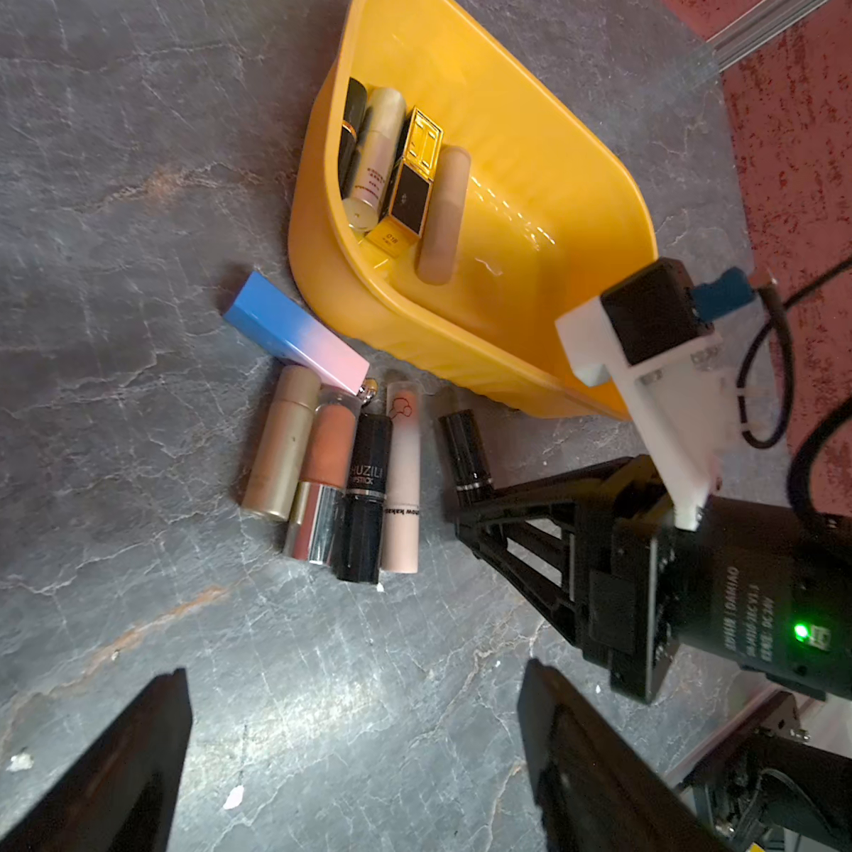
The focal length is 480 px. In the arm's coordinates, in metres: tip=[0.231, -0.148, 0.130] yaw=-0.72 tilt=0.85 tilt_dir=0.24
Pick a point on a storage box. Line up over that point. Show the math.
Storage box: pixel (424, 320)
Spot straight below the gripper: (191, 606)
Offset right in the picture ≈ 0.070 m
Offset up in the picture ≈ 0.108 m
Picture right, in the arm's axes = (cos(yaw), sin(yaw)) = (cos(-0.72), sin(-0.72)) = (0.752, -0.659)
Picture up, in the arm's axes = (-sin(yaw), cos(yaw)) = (0.659, 0.752)
Move = offset right × picture right + offset up × picture up = 0.070 × (0.752, -0.659) + 0.108 × (0.659, 0.752) = (0.124, 0.035) m
Goal = tip + move = (0.231, -0.148) + (0.124, 0.035) = (0.355, -0.113) m
Length of the move = √(0.124² + 0.035²) = 0.129 m
Lined up to begin with (within 0.02 m)? 0.129 ≥ 0.02, so no
